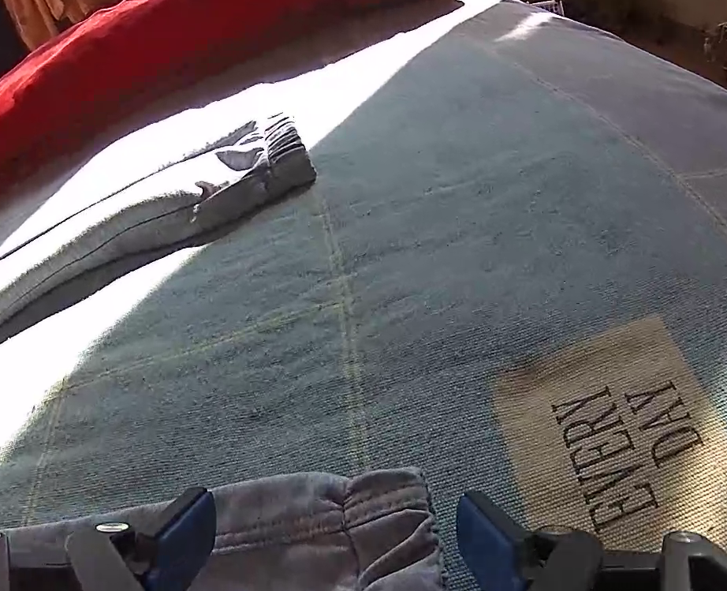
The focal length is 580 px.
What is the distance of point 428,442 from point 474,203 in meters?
0.149

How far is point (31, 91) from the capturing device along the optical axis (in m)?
0.668

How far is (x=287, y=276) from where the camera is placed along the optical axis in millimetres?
300

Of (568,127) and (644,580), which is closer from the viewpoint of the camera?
(644,580)

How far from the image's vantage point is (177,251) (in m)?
0.356

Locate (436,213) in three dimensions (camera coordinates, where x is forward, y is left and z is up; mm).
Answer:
(306, -38, 43)

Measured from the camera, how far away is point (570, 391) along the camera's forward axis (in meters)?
0.198

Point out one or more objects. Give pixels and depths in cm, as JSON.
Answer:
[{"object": "long red quilt roll", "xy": [170, 21], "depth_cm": 66.3}, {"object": "bed", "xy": [517, 203], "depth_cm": 29.5}]

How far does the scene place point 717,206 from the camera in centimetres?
25.4

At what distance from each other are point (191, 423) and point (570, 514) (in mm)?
157

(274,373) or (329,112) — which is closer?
(274,373)

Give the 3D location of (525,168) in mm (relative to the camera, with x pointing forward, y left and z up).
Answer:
(319, -91, 73)

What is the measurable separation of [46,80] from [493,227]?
0.671 m

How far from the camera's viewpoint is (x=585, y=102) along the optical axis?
1.205ft

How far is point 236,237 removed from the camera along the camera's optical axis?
346mm

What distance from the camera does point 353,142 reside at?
1.324 ft

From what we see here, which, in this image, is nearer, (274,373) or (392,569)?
(392,569)

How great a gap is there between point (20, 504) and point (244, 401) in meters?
0.119
